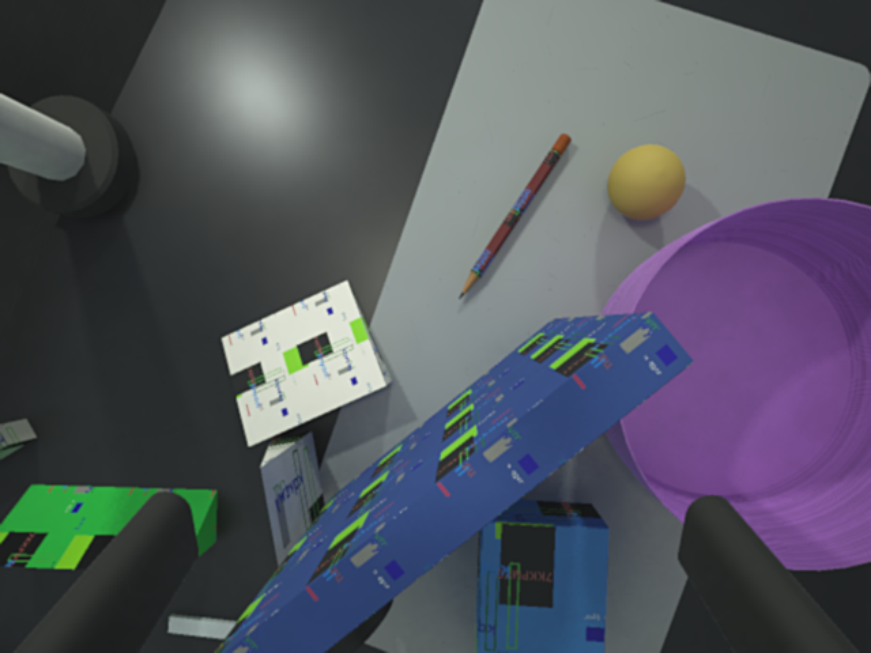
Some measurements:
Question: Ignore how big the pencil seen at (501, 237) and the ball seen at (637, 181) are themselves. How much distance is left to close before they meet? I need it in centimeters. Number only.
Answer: 4

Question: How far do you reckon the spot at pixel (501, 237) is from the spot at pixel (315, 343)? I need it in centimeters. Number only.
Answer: 16

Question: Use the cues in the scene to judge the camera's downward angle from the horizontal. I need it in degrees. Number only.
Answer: 87

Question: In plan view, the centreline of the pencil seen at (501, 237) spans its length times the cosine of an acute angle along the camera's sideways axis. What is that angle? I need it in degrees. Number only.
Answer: 56

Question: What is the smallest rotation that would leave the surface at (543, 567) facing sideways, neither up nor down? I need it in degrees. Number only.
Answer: 90

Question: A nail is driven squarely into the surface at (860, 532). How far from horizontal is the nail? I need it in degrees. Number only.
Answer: 1

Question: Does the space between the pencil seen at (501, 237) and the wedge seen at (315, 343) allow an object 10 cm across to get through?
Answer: No.

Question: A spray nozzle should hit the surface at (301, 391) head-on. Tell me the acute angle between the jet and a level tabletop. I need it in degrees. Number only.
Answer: 71

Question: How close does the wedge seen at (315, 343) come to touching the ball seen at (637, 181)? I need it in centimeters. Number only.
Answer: 20

